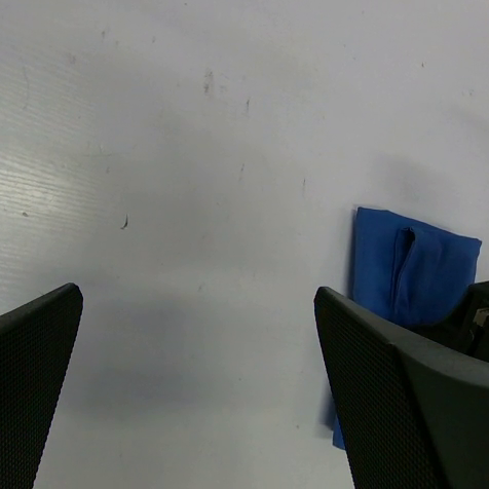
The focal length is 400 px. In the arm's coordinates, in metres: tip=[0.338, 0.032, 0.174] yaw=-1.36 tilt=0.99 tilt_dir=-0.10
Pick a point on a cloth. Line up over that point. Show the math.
Cloth: at (413, 267)
Spot straight below the gripper: (114, 275)
Error right in the picture ≈ 0.263 m
Error up in the picture ≈ 0.006 m
Picture right, in the arm's axes = (cos(yaw), sin(yaw)) = (cos(-1.36), sin(-1.36)) = (0.209, -0.978)
Picture up, in the arm's axes = (-sin(yaw), cos(yaw)) = (0.978, 0.209)
Move = error right × picture right + error up × picture up = 0.263 × (0.209, -0.978) + 0.006 × (0.978, 0.209) = (0.061, -0.256) m
New position = tip + move = (0.338, 0.032) + (0.061, -0.256) = (0.399, -0.224) m
Length of the move = √(0.061² + (-0.256)²) = 0.263 m
Lined up before moving (within 0.02 m)? 0.263 ≥ 0.02, so no
